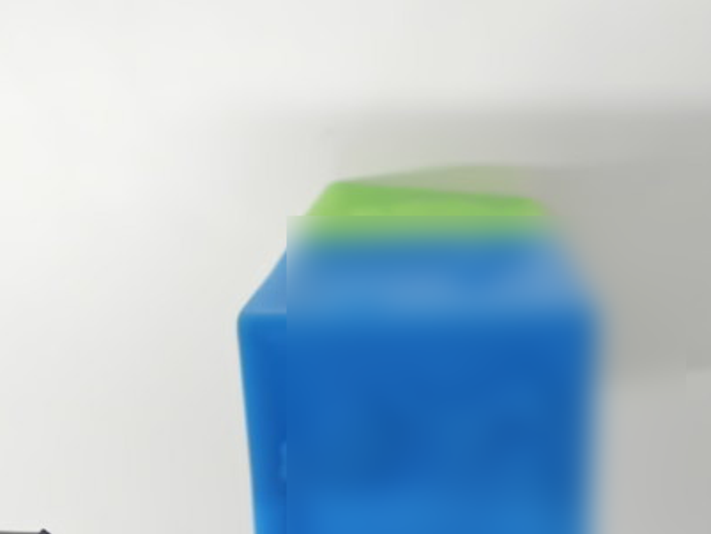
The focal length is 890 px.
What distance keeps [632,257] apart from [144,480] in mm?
148

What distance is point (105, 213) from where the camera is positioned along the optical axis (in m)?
0.24

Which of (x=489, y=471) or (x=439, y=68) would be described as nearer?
(x=489, y=471)

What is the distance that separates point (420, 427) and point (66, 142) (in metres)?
0.14

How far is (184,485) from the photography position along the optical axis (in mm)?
256

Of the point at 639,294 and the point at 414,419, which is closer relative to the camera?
the point at 414,419

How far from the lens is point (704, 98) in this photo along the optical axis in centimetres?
21.9

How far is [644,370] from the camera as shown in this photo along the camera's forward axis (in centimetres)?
23.6

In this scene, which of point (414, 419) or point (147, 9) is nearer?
point (414, 419)

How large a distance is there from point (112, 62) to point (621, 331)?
0.15 m

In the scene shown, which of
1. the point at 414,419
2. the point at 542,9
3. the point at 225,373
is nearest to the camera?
the point at 414,419

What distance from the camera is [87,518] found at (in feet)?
0.85

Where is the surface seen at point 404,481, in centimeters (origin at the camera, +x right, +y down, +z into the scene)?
(0.8, 3.4, 13.9)

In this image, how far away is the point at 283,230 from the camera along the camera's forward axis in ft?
0.77

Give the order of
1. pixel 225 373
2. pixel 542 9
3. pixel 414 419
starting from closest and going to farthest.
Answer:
pixel 414 419, pixel 542 9, pixel 225 373

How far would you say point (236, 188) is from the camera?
23.5 centimetres

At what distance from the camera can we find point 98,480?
257 millimetres

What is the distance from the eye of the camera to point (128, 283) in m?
0.24

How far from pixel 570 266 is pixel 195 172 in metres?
0.10

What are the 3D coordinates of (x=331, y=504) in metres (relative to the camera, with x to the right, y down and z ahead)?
(-0.004, 0.038, 0.140)

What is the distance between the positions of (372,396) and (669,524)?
5.89 inches

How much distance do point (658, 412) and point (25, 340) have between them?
0.566 feet

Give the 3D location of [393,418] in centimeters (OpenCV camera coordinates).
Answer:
(0.6, 2.3, 13.7)
